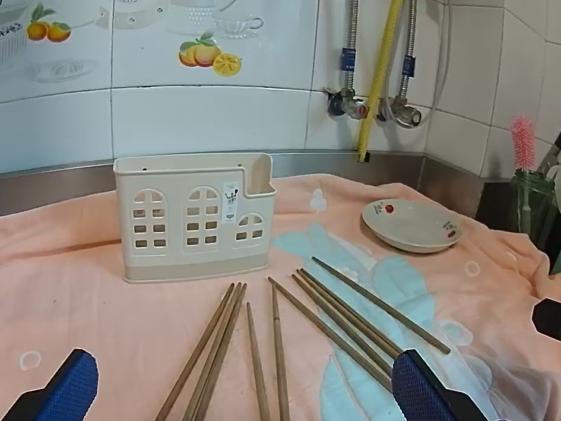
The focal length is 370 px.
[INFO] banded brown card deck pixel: Not visible.
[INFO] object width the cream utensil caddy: 7.2 inches.
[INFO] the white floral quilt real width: Can't see any white floral quilt.
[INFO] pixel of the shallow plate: [409, 225]
